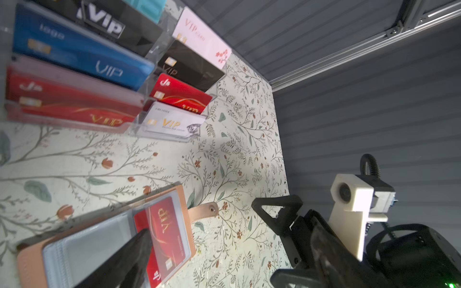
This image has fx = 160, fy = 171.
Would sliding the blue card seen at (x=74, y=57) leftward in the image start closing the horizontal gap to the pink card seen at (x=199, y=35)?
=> no
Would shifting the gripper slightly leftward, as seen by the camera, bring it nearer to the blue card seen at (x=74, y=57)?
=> yes
